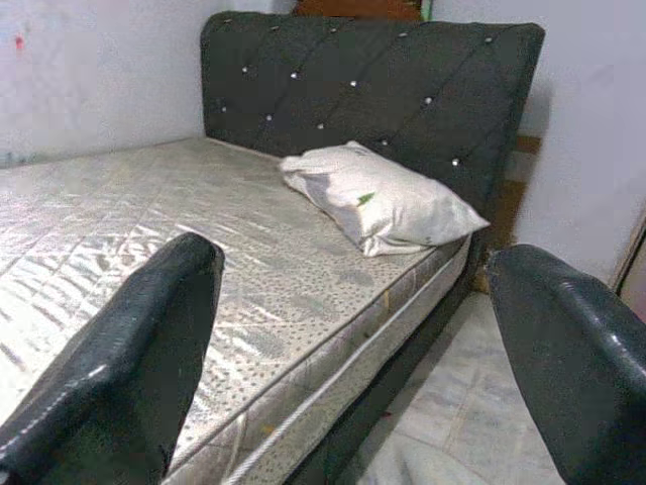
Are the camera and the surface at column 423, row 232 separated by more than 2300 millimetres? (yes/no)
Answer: no
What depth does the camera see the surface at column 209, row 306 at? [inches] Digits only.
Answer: 3.7
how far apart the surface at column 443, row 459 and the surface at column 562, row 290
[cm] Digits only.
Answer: 108.5
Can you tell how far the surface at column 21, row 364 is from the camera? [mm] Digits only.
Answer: 629
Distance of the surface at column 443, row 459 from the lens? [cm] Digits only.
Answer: 99.3
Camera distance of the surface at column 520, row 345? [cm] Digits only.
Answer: 8.9
